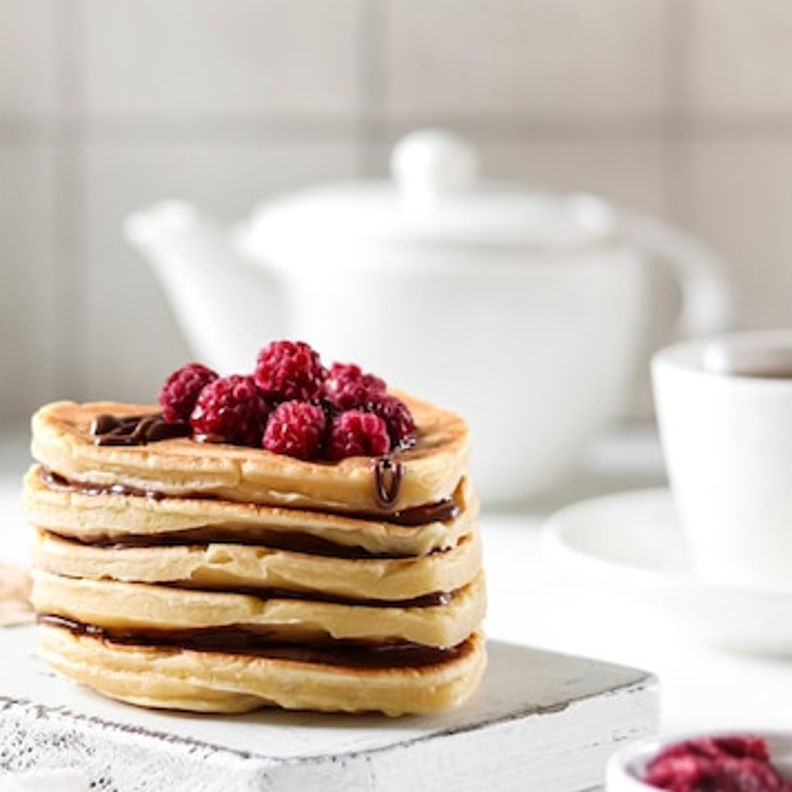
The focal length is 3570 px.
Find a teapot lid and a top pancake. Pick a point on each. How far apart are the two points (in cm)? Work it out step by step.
Teapot lid: pixel (427, 211), depth ≈ 131.9 cm
Top pancake: pixel (258, 464), depth ≈ 88.3 cm
Offset across the image ≈ 9.1 cm
Depth offset = 131.9 - 88.3 = 43.6 cm
Total distance = √(offset across the image² + depth offset²) = √(9.1² + 43.6²) = 44.5 cm
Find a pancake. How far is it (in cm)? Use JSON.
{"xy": [256, 566], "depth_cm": 88.3}
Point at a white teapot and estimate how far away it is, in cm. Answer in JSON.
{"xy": [444, 296], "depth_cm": 129.5}
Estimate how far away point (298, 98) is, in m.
1.578
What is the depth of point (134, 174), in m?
1.578
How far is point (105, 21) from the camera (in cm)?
157.5
